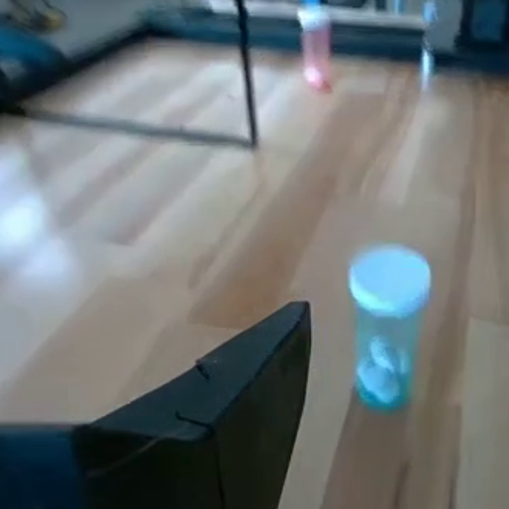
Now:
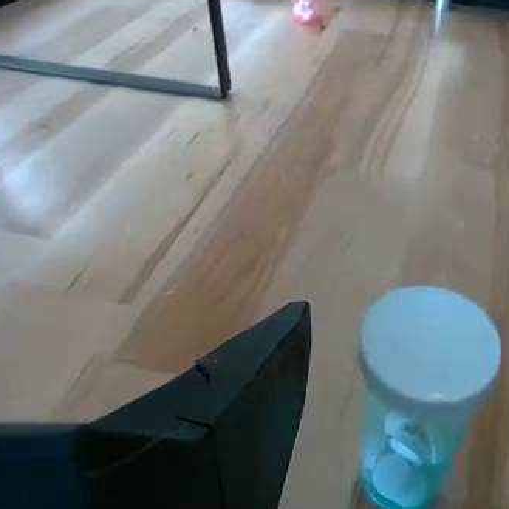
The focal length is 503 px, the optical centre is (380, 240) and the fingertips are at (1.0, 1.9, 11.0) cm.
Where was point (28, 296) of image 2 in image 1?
[120, 285]
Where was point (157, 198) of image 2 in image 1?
[205, 220]
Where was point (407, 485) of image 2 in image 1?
[385, 383]
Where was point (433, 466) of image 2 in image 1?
[403, 374]
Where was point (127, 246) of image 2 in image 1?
[186, 253]
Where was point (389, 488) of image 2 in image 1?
[372, 383]
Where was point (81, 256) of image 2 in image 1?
[154, 258]
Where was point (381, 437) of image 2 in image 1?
[367, 357]
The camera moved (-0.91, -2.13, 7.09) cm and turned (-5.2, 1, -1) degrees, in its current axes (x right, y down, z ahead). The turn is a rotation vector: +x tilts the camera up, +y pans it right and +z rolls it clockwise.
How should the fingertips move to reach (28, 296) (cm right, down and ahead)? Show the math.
Same point in image 1: (120, 285)
Lens distortion: small
With the camera's turn undone = (120, 285) rotated by (5.2, -1, 1) degrees = (109, 235)
Disparity in x = 109 - 28 = 81 px
Pixels from centre = 109 - 380 = -271 px
Depth = (focal length * move right - pixels from centre * move ahead) / disparity = (503 * (-0.91) - (-271) * 7.09) / 81 = (-457.73 - (-1921.39)) / 81 = 1463.66 / 81 = 18.1 cm
Right of the camera ~ -12.9 cm
Down from the camera ~ 2.0 cm
Offset = (right, down, depth) - fingertips = (-12.9, 2.0, 18.1) - (1.0, 1.9, 11.0) = (-13.9, 0.1, 7.1) cm
Is that point where the fingertips would close? no
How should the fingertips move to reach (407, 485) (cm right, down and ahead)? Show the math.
Same point in image 1: (385, 383)
Lens distortion: small
With the camera's turn undone = (385, 383) rotated by (5.2, -1, 1) degrees = (374, 335)
Disparity in y = 335 - 485 = -150 px
Pixels from centre = 335 - 240 = 95 px
Depth = (focal length * move down - pixels from centre * move ahead) / disparity = (503 * (-2.13) - 95 * 7.09) / (-150) = (-1071.39 - 673.55) / (-150) = -1744.94 / (-150) = 11.6 cm
Right of the camera = (x - centre x) * depth / focal length = (407 - 380) * 11.6 / 503 = 0.6 cm
Down from the camera = (y - centre y) * depth / focal length = (485 - 240) * 11.6 / 503 = 5.7 cm
Offset = (right, down, depth) - fingertips = (0.6, 5.7, 11.6) - (1.0, 1.9, 11.0) = (-0.4, 3.8, 0.6) cm
Is that point where the fingertips would close? no
